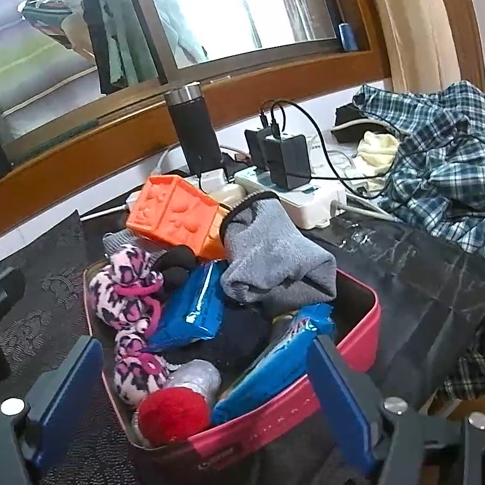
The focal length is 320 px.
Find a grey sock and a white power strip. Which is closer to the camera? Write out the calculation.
Grey sock: pixel (281, 269), depth ≈ 20.0 cm
White power strip: pixel (307, 205), depth ≈ 35.9 cm
Depths: 20.0 < 35.9
Closer to the camera: grey sock
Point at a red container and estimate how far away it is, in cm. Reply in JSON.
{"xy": [214, 449], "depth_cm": 15.3}
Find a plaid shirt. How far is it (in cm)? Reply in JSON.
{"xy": [460, 181], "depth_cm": 29.1}
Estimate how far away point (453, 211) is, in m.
0.316
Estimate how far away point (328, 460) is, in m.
0.155
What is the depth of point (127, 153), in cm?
70.3
